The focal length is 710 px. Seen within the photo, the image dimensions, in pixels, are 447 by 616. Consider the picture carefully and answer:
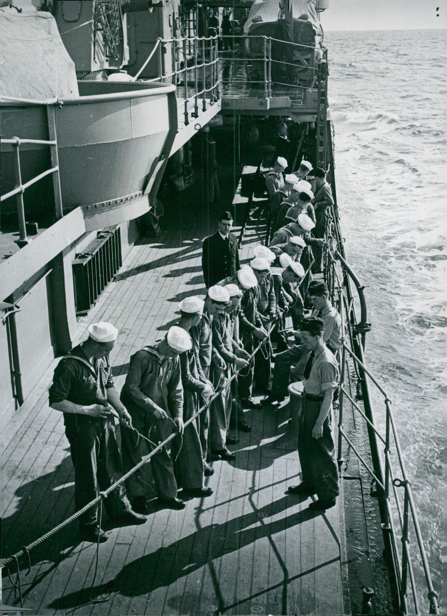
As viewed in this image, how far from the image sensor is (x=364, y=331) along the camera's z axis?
838 centimetres

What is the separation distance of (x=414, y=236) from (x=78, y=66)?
18.8 metres

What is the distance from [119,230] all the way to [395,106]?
158 feet

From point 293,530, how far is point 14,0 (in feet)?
25.7

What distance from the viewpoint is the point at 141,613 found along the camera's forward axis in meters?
4.75

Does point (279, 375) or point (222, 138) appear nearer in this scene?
point (279, 375)

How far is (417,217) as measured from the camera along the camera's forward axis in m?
30.6

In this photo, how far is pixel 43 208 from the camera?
21.8ft

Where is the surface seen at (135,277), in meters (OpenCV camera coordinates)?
(-1.44, -0.49, 11.56)

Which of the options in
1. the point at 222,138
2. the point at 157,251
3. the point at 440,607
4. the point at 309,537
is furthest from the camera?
the point at 222,138

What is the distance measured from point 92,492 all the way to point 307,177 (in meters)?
9.54

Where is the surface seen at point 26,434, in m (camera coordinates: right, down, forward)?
(-1.94, 1.25, 7.00)

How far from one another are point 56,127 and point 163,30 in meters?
10.3

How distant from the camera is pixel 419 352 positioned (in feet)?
58.7

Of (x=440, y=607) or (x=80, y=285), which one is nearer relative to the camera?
(x=440, y=607)

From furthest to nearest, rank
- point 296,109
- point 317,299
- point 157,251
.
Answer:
1. point 296,109
2. point 157,251
3. point 317,299

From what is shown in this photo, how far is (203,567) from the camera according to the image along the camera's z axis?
5.19 metres

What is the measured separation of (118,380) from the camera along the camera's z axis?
809 cm

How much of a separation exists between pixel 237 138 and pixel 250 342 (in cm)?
1098

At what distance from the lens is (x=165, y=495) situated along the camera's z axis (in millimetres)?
5879

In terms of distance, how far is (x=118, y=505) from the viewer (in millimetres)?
5621

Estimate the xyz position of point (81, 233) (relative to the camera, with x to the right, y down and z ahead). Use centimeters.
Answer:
(-141, -74, 702)

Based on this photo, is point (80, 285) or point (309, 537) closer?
point (309, 537)
